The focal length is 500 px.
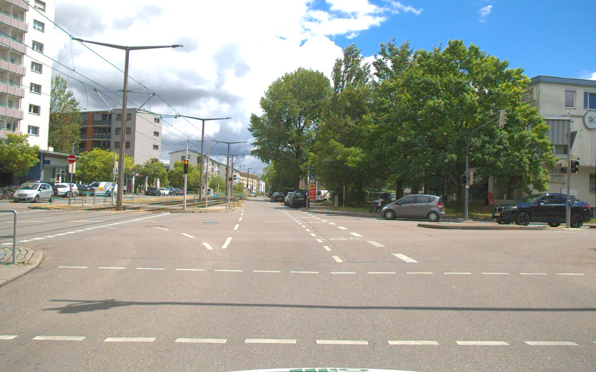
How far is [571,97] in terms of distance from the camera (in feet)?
137

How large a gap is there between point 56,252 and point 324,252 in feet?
19.5

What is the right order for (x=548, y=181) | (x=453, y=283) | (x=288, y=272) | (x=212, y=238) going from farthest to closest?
(x=548, y=181) → (x=212, y=238) → (x=288, y=272) → (x=453, y=283)

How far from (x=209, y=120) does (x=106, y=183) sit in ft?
58.5

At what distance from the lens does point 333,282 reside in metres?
8.04

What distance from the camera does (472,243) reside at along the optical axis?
564 inches

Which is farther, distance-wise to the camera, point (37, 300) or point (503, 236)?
point (503, 236)

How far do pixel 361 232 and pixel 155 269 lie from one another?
10.4 meters

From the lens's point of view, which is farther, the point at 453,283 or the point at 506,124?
the point at 506,124

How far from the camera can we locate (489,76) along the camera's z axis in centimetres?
3337

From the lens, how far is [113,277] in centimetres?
808

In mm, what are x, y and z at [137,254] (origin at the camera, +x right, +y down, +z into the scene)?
(-3622, 1488, 10992)

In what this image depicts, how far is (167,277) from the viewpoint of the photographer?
8.33 metres

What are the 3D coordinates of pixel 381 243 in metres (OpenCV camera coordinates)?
(2.22, 1.62, 14.08)

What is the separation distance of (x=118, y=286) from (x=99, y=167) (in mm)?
63352

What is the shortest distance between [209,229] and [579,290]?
43.0 feet

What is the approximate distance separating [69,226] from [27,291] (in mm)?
12257

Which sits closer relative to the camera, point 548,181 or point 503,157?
point 503,157

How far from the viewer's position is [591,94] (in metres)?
41.4

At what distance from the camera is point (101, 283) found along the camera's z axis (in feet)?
25.1

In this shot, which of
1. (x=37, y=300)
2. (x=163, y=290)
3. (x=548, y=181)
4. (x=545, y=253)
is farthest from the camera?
(x=548, y=181)

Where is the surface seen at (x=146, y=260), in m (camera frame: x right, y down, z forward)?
(-3.13, 1.49, 10.04)

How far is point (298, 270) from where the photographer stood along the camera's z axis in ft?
30.8
